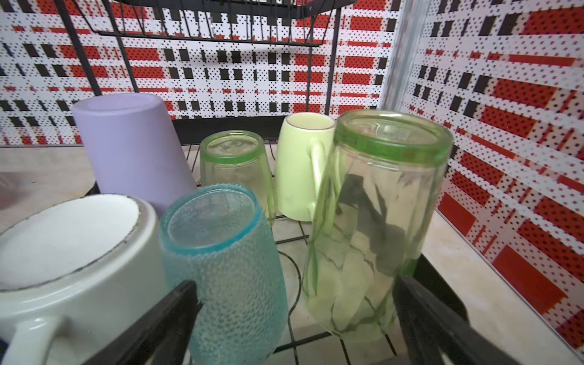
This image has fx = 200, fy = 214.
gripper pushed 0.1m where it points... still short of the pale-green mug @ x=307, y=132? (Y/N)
Y
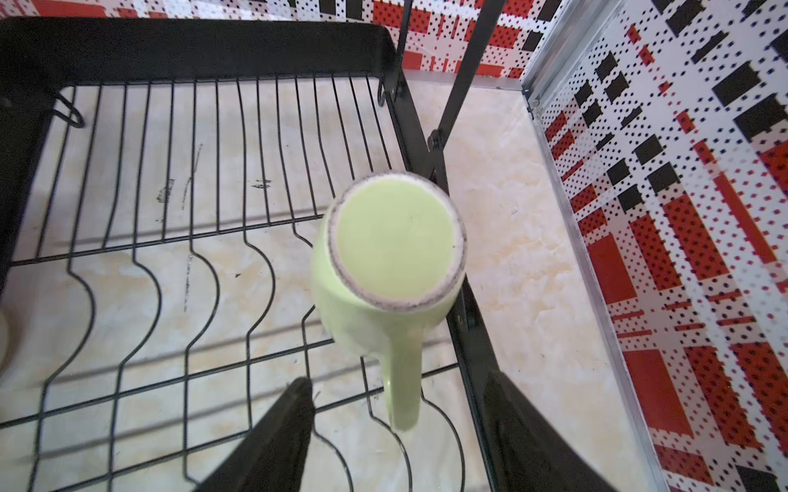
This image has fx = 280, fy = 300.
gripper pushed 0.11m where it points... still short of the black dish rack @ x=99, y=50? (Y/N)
Y
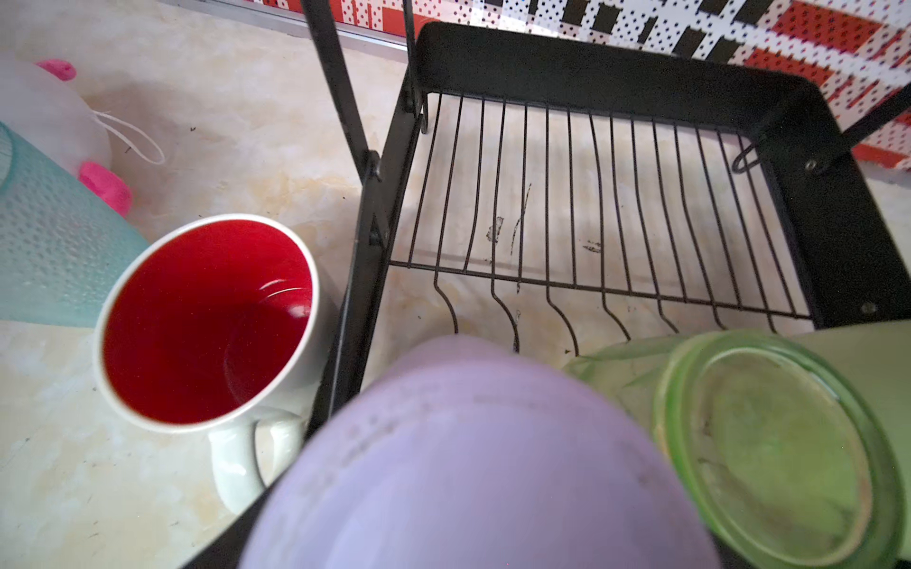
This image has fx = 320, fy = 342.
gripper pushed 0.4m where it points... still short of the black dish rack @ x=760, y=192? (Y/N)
N
